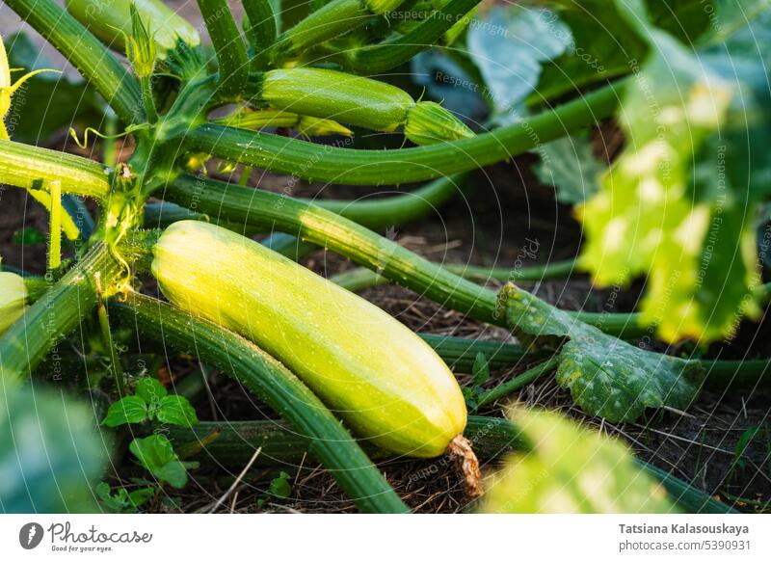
Q: More than 10 centimetres wide: is that true of the small green plant seen at x=155, y=414? Yes or no?
A: No
Q: Grasp planning: width of the zucchini stem seen at x=400, y=158?
A: 1.8 centimetres
Q: Looking at this photo, what's the depth of the green zucchini seen at x=316, y=336?
A: 68.0 centimetres
Q: Give me the depth of the small green plant seen at x=155, y=414.
A: 67.0 centimetres
Q: Find the distance between the zucchini stem seen at x=400, y=158 and the camera.
A: 72.2 centimetres
Q: Figure out the length of the green zucchini seen at x=316, y=336.
A: 19.7 centimetres
Q: From this vantage point, how far off is the green leaf seen at x=602, y=362?
A: 71.4 centimetres
